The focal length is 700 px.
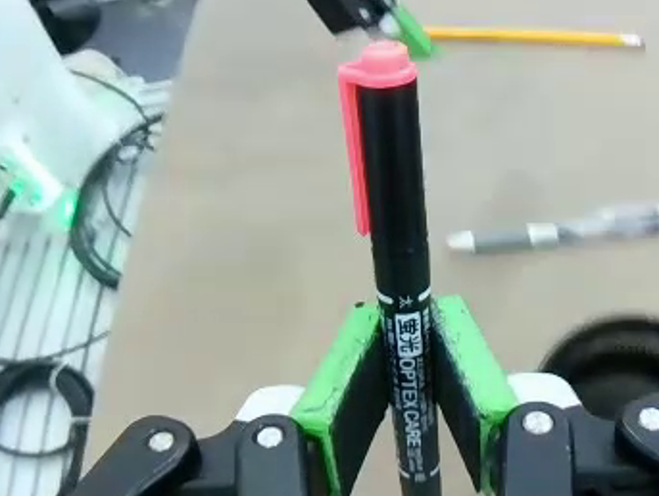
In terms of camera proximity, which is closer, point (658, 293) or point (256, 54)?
point (658, 293)

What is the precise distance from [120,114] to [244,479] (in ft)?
2.554

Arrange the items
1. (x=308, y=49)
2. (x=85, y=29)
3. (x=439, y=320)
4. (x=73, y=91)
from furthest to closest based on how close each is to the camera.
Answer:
(x=85, y=29) > (x=73, y=91) > (x=308, y=49) > (x=439, y=320)

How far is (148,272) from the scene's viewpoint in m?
0.481

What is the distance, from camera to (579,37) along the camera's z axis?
1.673 feet

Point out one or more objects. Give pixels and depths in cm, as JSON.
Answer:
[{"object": "pink-red cap", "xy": [394, 191], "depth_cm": 11.2}]

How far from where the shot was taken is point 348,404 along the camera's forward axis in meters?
0.114

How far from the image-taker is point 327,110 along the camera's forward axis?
0.533m

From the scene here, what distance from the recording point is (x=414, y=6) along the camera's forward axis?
1.933 feet

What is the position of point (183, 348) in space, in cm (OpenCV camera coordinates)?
(-9.3, 6.5, 43.5)

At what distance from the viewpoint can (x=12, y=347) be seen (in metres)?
0.657

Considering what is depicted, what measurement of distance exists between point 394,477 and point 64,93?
56.0 centimetres

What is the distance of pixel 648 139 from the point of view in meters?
0.441

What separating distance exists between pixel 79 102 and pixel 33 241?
0.162 metres

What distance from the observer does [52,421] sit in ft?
1.948

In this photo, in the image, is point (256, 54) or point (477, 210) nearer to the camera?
point (477, 210)

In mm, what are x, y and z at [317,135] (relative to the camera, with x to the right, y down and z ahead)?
(-9, -84, 519)

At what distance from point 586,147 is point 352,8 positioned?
19.6 centimetres
